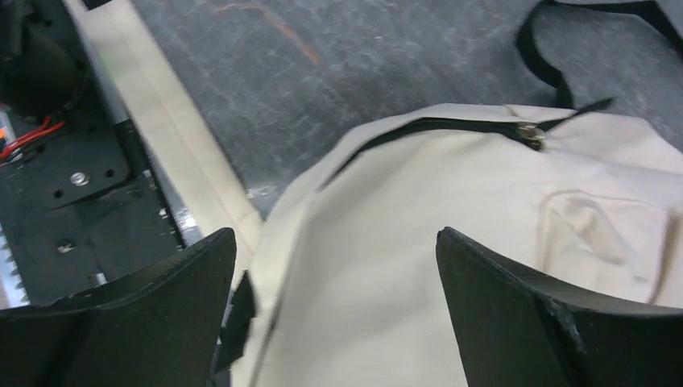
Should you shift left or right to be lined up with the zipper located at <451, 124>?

right

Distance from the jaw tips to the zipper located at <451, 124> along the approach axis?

4.7 in

